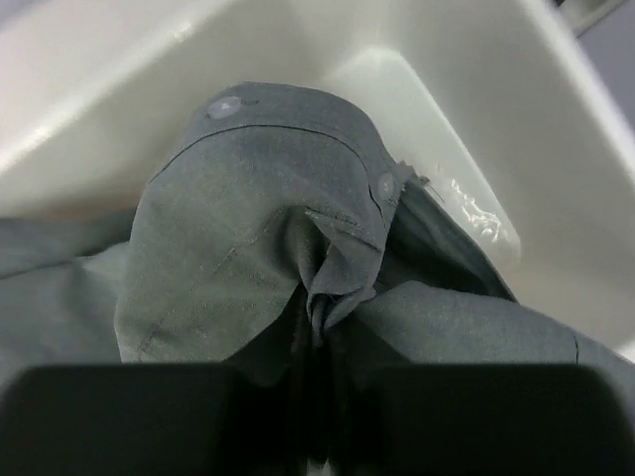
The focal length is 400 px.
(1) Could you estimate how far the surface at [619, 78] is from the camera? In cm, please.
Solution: 33.1
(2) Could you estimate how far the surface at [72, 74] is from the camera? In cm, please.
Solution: 22.4
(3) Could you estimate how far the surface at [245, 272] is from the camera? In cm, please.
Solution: 12.6
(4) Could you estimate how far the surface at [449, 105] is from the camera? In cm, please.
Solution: 31.5
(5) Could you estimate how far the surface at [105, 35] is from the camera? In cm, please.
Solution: 22.0
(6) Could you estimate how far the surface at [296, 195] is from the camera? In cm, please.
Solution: 11.6
